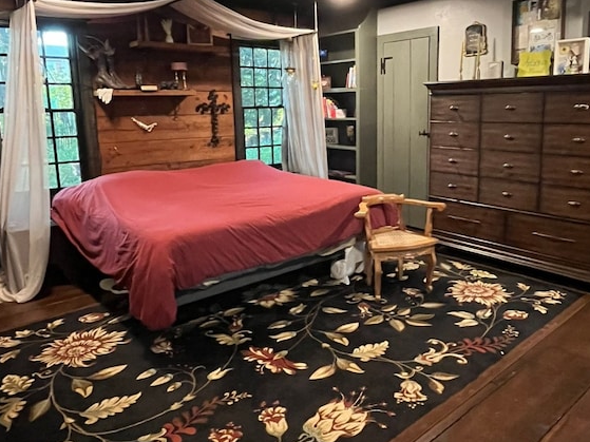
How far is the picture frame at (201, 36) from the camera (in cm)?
453.1
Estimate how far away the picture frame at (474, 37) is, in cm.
424.6
